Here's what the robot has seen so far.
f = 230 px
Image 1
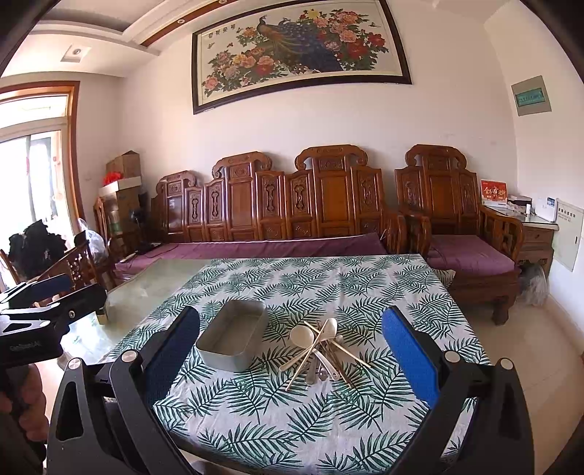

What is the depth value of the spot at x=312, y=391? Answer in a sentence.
The depth is 14 inches.
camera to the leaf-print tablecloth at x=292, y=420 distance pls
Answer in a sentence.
It's about 12 inches away.
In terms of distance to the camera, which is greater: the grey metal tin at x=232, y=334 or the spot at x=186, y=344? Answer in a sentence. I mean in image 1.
The grey metal tin at x=232, y=334 is the more distant one.
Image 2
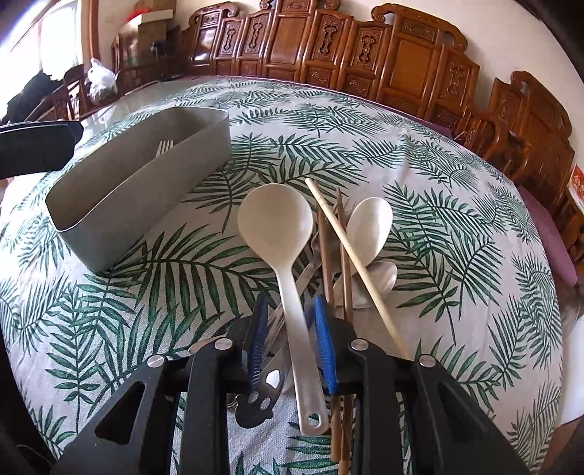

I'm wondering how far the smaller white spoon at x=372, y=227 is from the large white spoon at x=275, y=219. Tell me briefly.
approx 3 inches
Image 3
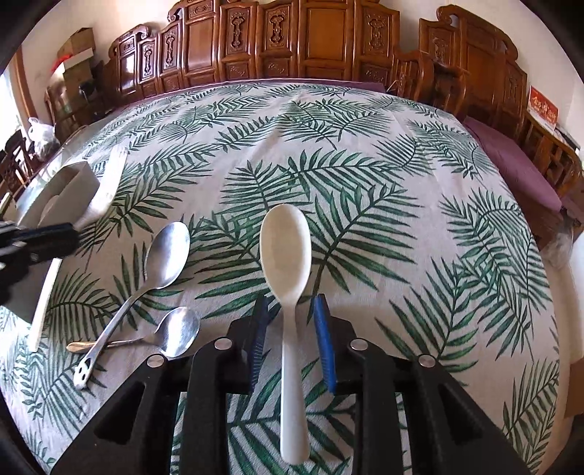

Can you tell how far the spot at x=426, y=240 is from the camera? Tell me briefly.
Estimated at 6 inches.
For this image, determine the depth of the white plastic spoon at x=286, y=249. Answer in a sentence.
The depth is 5 inches.
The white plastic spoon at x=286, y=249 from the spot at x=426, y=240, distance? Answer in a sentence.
They're about 4 inches apart.
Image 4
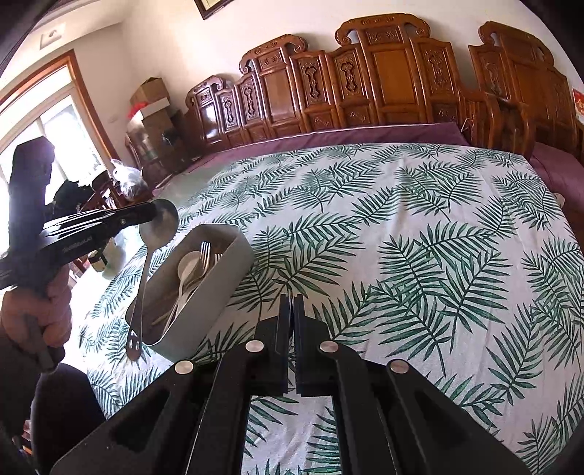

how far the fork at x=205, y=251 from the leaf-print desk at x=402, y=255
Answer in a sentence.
It's about 11 inches.
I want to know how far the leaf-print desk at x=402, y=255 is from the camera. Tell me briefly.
Close to 10 inches.
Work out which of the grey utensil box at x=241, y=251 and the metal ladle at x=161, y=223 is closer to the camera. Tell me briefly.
Going with the metal ladle.
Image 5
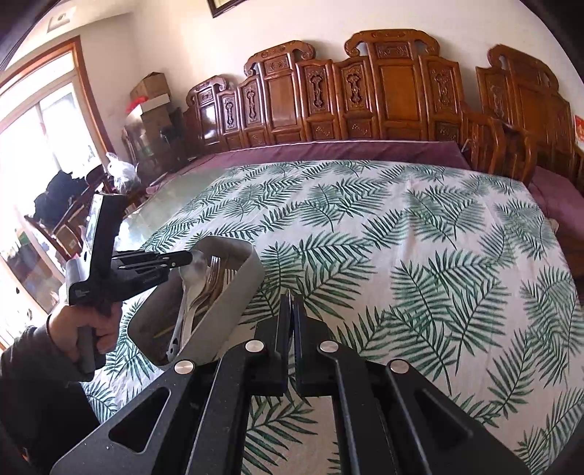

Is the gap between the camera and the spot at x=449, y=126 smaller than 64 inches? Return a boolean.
True
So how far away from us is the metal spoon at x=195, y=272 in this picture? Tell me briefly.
Roughly 12 inches.
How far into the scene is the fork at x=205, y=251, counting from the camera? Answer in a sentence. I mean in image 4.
The camera is 12 inches from the fork at x=205, y=251.
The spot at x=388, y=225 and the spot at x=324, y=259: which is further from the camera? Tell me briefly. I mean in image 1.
Probably the spot at x=388, y=225.
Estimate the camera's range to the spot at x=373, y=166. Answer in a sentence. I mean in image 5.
The depth is 20 inches.
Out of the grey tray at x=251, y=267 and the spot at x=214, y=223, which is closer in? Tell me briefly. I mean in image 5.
Should be the grey tray at x=251, y=267.
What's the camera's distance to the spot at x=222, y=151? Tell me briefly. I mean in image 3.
Depth: 9 inches.
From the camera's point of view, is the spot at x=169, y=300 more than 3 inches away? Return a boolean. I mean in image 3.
True
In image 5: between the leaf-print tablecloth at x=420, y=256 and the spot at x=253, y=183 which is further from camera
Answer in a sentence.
My answer is the spot at x=253, y=183.
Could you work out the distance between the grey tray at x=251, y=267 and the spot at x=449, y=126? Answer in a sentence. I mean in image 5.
It's about 45 inches.
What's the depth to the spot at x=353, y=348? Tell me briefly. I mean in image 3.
3 inches.
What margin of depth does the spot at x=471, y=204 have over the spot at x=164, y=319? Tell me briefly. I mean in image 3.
About 2 inches.
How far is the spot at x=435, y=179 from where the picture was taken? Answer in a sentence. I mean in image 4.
Its depth is about 13 inches.
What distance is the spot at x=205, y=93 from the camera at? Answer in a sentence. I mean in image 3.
It's 16 inches away.
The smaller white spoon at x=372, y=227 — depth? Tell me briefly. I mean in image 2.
6 inches.
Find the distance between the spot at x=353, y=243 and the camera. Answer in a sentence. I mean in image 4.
The depth is 11 inches.
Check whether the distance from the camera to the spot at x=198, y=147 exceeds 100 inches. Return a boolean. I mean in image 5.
False
